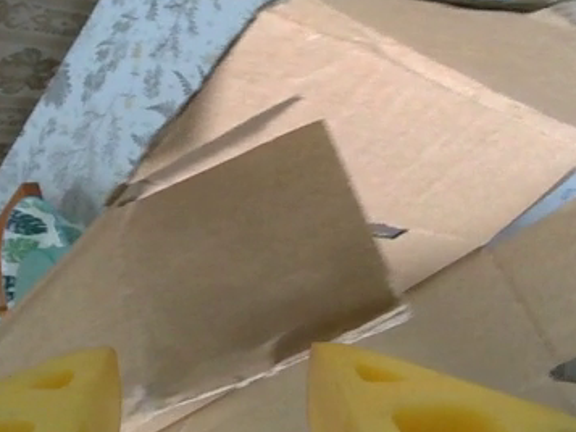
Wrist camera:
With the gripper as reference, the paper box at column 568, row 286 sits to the right.
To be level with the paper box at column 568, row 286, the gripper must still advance 3.9 inches.
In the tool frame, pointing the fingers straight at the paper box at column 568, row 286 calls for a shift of 4.8 inches right and 2.5 inches down.
